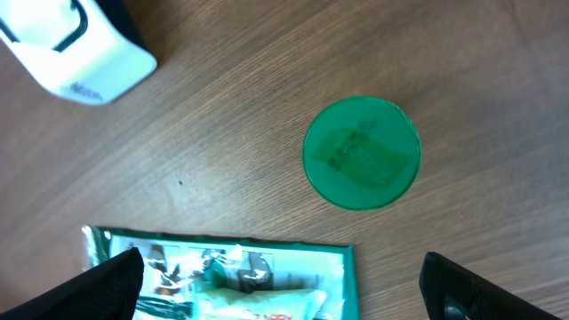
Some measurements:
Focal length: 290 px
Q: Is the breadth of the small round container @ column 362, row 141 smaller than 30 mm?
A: no
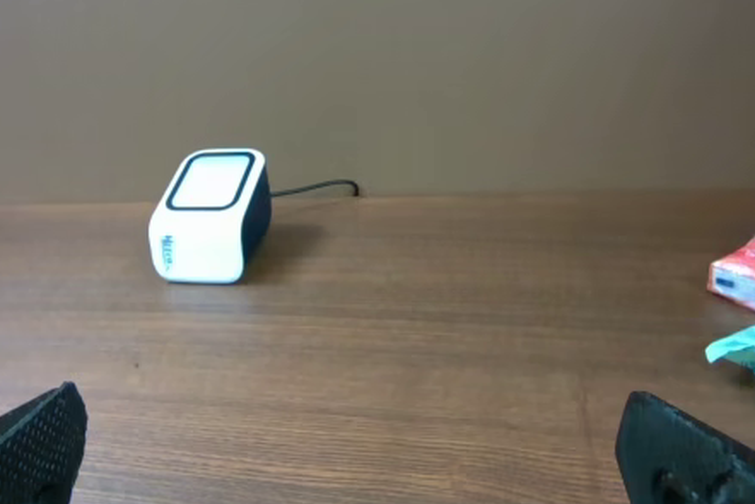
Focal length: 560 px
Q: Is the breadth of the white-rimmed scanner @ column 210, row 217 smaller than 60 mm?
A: no
